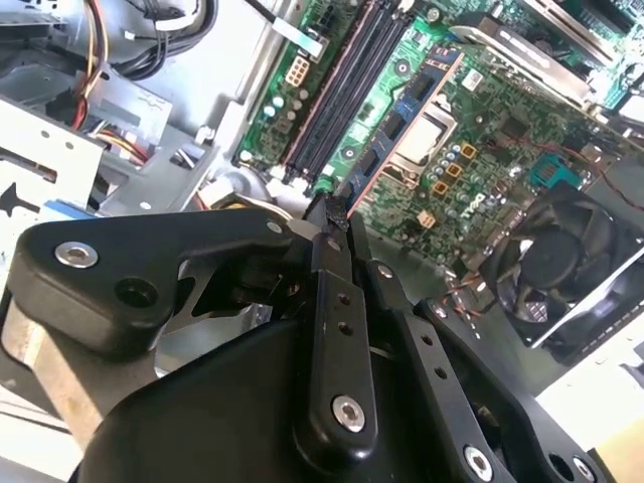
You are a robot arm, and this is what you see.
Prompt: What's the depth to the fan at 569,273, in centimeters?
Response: Looks like 25.0 centimeters.

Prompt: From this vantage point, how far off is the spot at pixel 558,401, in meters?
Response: I'd say 0.248 meters.

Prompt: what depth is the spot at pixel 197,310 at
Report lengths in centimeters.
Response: It's 9.9 centimeters away.

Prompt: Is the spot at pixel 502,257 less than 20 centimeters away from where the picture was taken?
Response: Nope.

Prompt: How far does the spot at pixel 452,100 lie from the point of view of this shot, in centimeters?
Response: Somewhere near 30.8 centimeters.

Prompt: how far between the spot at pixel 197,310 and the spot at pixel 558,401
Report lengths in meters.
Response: Best guess: 0.249 meters.

